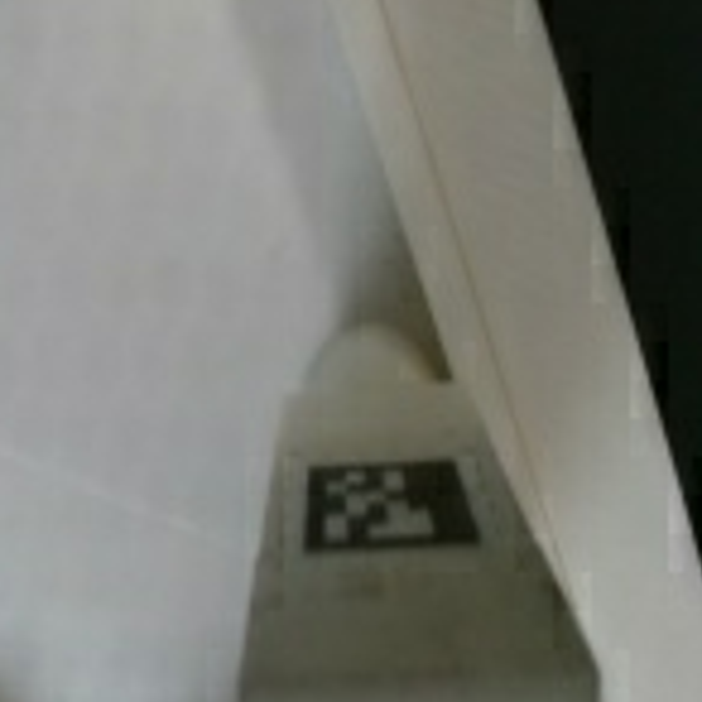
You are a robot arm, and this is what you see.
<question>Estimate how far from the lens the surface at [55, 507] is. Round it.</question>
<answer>16 cm</answer>
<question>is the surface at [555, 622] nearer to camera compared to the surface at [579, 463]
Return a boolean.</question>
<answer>true</answer>
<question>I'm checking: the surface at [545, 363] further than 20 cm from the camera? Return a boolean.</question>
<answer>false</answer>
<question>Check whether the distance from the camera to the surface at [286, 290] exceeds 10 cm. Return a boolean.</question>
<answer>true</answer>
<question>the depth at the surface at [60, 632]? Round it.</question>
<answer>16 cm</answer>
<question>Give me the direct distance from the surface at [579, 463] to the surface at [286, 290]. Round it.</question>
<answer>6 cm</answer>
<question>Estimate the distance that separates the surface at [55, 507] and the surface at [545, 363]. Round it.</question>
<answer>10 cm</answer>
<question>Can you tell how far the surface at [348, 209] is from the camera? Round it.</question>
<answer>15 cm</answer>
